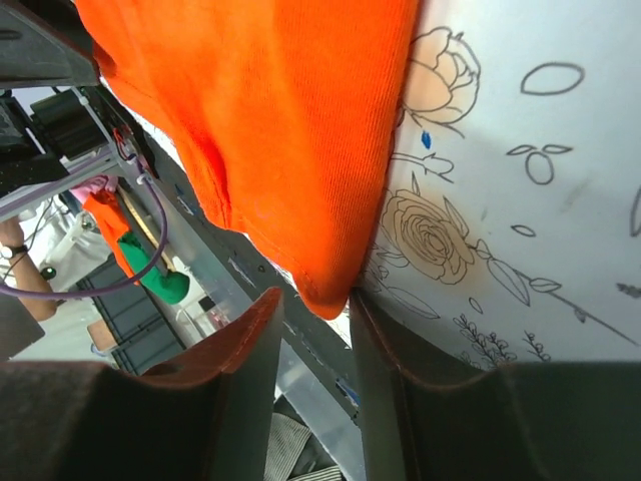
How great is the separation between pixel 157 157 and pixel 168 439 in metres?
0.352

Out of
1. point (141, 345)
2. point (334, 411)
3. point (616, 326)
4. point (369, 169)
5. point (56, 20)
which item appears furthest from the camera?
point (141, 345)

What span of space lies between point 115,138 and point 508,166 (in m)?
0.436

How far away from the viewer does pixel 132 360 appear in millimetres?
2258

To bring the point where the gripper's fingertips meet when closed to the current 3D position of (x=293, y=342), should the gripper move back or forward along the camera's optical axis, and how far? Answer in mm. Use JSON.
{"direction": "forward", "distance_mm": 163}

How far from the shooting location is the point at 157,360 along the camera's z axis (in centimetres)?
226.5

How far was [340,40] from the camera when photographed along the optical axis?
0.223 ft

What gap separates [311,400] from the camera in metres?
0.430

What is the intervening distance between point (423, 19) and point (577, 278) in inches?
2.00

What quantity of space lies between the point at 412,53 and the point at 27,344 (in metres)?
1.198

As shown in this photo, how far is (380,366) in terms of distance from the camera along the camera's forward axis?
7.8 centimetres

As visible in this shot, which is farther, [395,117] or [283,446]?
[283,446]

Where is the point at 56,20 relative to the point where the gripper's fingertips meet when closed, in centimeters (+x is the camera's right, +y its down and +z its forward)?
(-14.2, -14.0, 6.1)

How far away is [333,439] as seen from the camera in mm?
482

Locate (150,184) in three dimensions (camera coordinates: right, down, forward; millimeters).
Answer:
(-218, -77, 502)

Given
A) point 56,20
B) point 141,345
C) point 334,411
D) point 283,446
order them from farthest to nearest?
point 141,345, point 283,446, point 334,411, point 56,20

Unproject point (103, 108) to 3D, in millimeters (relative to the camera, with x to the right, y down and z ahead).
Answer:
(-219, -137, 392)

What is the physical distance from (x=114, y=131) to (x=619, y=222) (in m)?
0.449

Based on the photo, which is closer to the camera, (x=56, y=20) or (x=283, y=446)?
(x=56, y=20)

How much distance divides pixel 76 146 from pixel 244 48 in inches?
15.53

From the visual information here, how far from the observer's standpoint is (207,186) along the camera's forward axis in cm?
15.3

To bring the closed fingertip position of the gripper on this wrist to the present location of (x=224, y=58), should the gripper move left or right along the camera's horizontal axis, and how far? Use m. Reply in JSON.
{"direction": "left", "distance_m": 0.020}

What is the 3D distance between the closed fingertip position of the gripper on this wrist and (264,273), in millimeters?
119

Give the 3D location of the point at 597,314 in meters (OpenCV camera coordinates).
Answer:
(0.049, 0.012, 0.069)

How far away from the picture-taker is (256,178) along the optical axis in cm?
12.3

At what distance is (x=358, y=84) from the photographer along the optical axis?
72mm

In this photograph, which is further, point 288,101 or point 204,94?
point 204,94
